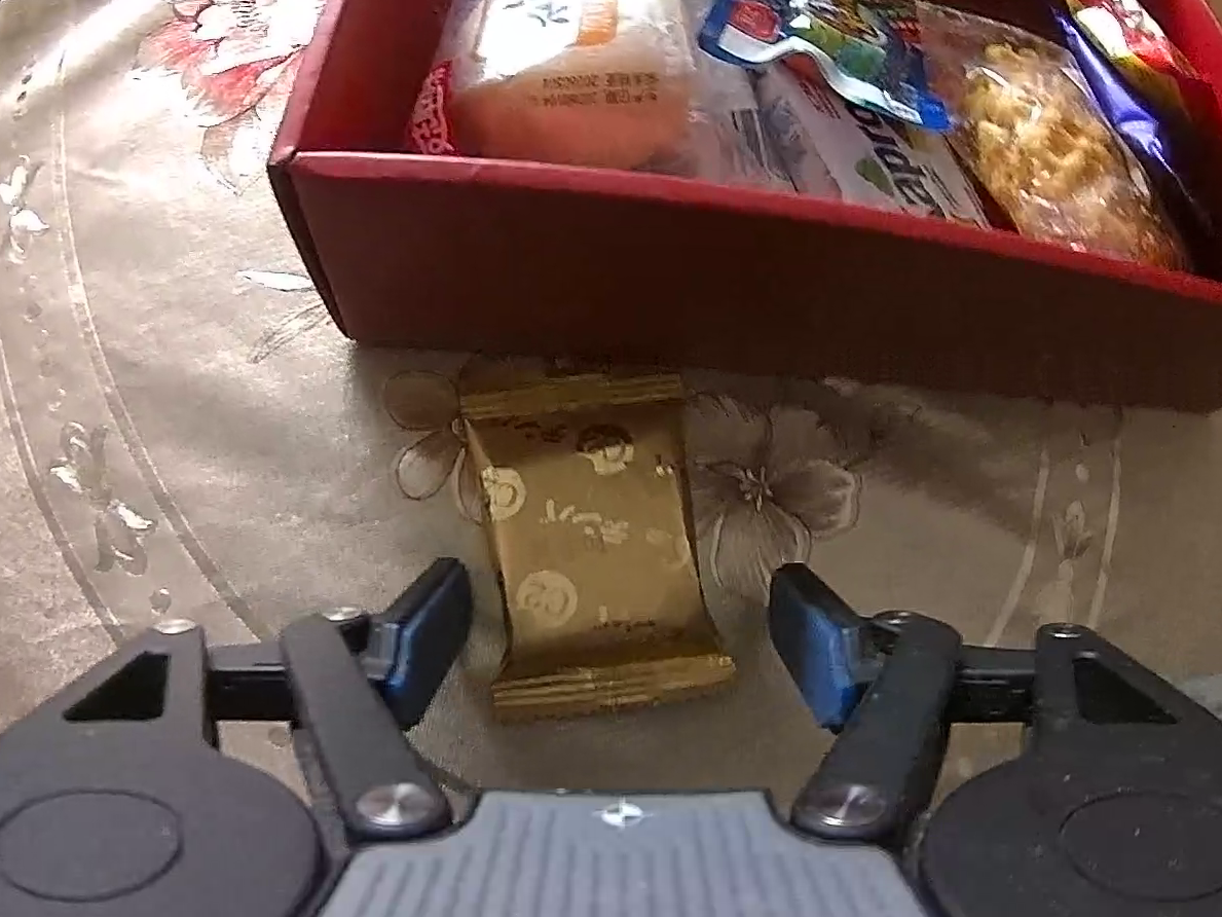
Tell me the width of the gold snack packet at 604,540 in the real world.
About 4.1 centimeters
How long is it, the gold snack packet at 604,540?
About 7.2 centimeters
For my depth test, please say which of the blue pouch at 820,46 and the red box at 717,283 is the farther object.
The blue pouch
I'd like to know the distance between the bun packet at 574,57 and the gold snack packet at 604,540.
About 9.7 centimeters
